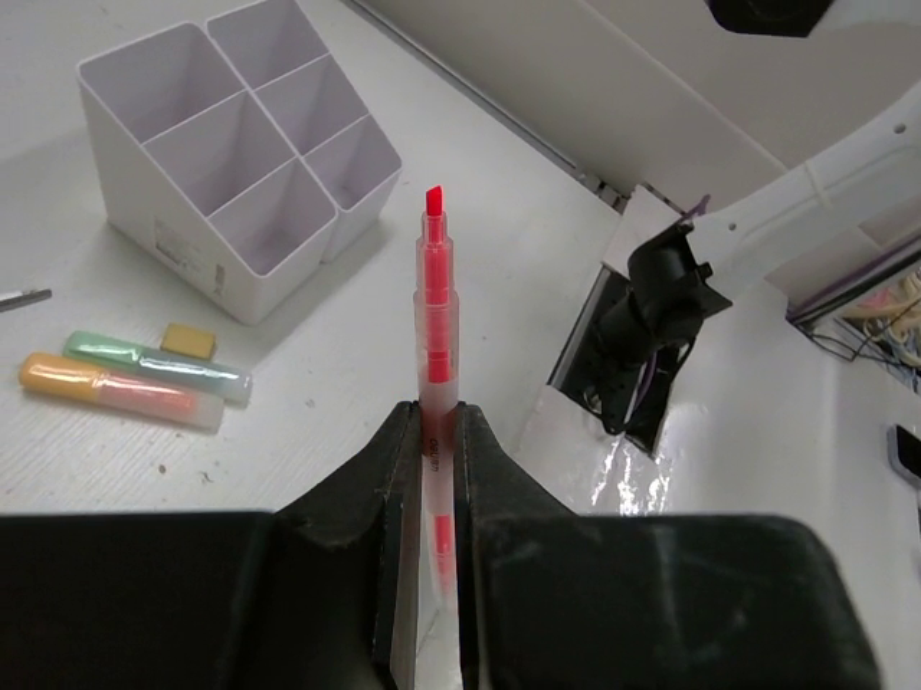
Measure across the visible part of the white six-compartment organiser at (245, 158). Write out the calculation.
Physical span ≈ 21.7 cm
Edges: (117, 227), (345, 75)
Apparent span = √((345 - 117)² + (227 - 75)²) = 274 px
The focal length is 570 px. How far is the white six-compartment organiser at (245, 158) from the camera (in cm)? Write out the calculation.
Depth = focal length × physical span / apparent span = 570 × 21.7 / 274 = 45.1 cm
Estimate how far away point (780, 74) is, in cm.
61.8
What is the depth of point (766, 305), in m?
0.77
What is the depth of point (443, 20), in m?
0.73
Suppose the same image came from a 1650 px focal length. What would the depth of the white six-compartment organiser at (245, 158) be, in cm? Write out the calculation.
Depth = focal length × physical span / apparent span = 1650 × 21.7 / 274 = 130.7 cm
